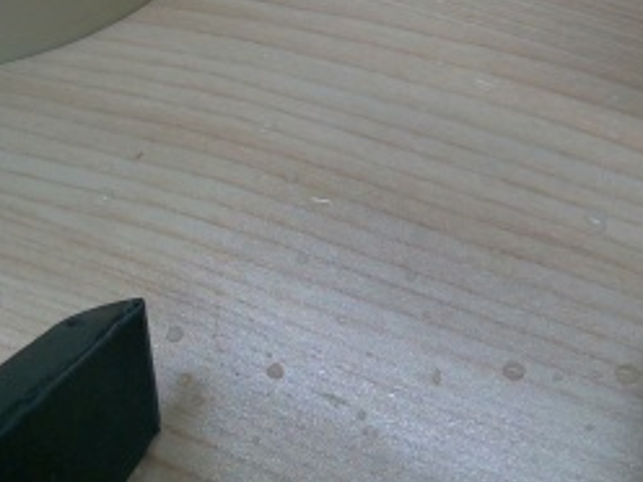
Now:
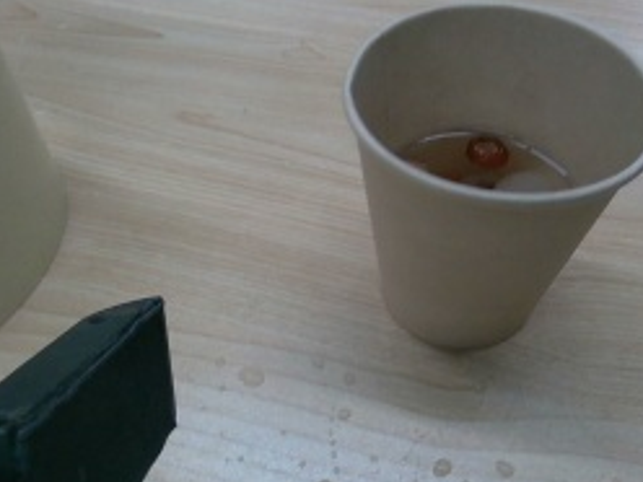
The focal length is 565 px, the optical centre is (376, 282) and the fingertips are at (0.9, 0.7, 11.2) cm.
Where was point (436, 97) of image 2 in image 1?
out of view
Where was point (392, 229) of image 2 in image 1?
out of view
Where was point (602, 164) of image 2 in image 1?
out of view
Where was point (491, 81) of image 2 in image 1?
out of view
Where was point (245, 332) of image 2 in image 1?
[468, 33]
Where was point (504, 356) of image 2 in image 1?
out of view
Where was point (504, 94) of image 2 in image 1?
out of view
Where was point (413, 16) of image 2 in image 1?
out of view
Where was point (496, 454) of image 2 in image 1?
out of view
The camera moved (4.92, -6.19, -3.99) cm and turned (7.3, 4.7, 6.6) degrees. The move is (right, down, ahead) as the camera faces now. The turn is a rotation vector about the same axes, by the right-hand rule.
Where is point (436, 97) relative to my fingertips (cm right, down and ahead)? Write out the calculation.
Same point in image 1: out of view, so can't triangulate
Estimated depth ≈ 17.0 cm
Right of the camera = (x - centre x) × depth / focal length = (436 - 376) × 17.0 / 565 = 1.8 cm
Down from the camera = (y - centre y) × depth / focal length = (97 - 282) × 17.0 / 565 = -5.6 cm
From the fingertips = (right, down, depth) - fingertips = (1.8, -5.6, 17.0) - (0.9, 0.7, 11.2) = (0.9, -6.3, 5.8) cm
Would closing now pinch that exact spot? no
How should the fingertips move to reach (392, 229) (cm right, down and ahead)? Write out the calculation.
Same point in image 1: out of view, so can't triangulate
Estimated depth ≈ 14.2 cm
Right of the camera = (x - centre x) × depth / focal length = (392 - 376) × 14.2 / 565 = 0.4 cm
Down from the camera = (y - centre y) × depth / focal length = (229 - 282) × 14.2 / 565 = -1.3 cm
From the fingertips = (right, down, depth) - fingertips = (0.4, -1.3, 14.2) - (0.9, 0.7, 11.2) = (-0.5, -2.0, 3.0) cm
Would closing now pinch that exact spot? no
